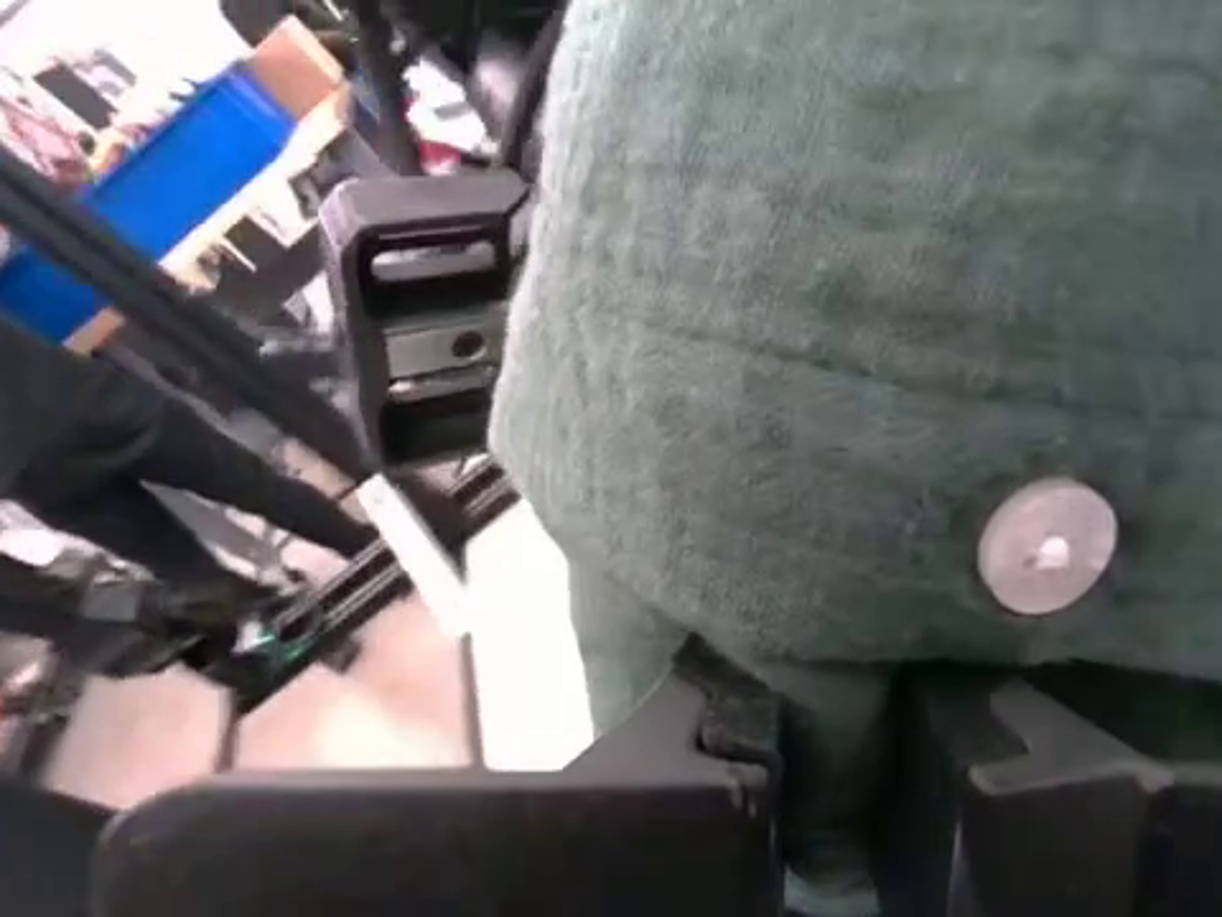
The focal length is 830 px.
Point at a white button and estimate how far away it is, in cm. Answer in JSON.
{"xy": [1050, 526], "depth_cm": 7.4}
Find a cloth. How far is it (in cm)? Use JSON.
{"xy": [971, 245], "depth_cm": 7.0}
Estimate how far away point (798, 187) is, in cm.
7.2
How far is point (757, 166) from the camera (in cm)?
7.3
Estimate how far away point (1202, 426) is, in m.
0.07
